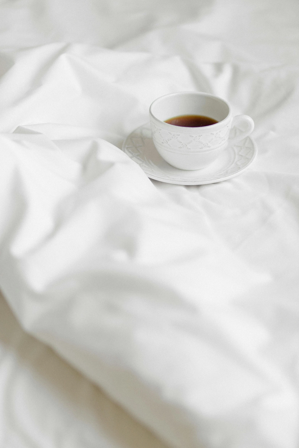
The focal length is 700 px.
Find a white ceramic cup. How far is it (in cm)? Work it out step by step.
Pixel: (194, 138)
Edges: (152, 129), (253, 127)
Size in pixels = sqrt((253 - 152)**2 + (129 - 127)**2) = 101 px
Actual size ~ 11.2 cm
Distance = focal length * actual size / size in pixels = 700 * 11.2 / 101 = 77.6 cm
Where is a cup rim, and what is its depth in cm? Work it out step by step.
Pixel: (188, 128)
Edges: (149, 114), (231, 112)
Size in pixels = sqrt((231 - 149)**2 + (114 - 112)**2) = 82 px
Actual size ~ 8.7 cm
Distance = focal length * actual size / size in pixels = 700 * 8.7 / 82 = 74.3 cm
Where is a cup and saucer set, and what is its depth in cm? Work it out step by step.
Pixel: (192, 140)
Edges: (124, 142), (253, 140)
Size in pixels = sqrt((253 - 124)**2 + (142 - 140)**2) = 129 px
Actual size ~ 14.6 cm
Distance = focal length * actual size / size in pixels = 700 * 14.6 / 129 = 79.2 cm
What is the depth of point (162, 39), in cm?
106.0
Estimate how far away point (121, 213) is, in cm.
61.8
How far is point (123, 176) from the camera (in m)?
0.663
